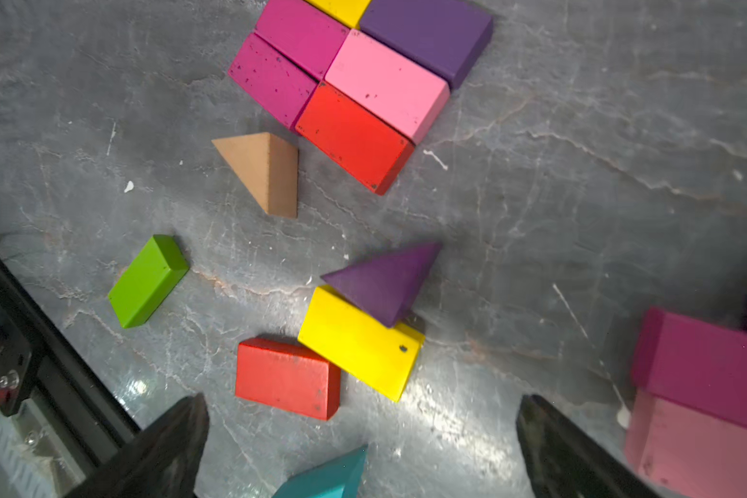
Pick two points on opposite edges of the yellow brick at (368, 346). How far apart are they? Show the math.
True span ≈ 6.0 cm
Opposite edges: (305, 316), (412, 368)
Span in pixels = √((412 - 305)² + (368 - 316)²) = 119 px
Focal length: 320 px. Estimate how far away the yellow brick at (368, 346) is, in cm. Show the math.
Distance from the camera = focal length · true span / span in pixels = 320 · 6.0 / 119 = 16.1 cm
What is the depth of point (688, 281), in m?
0.129
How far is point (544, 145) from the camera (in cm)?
14.9
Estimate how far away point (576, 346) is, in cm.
14.1
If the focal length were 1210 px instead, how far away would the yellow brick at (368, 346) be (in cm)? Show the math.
Distance from the camera = focal length · true span / span in pixels = 1210 · 6.0 / 119 = 61.0 cm
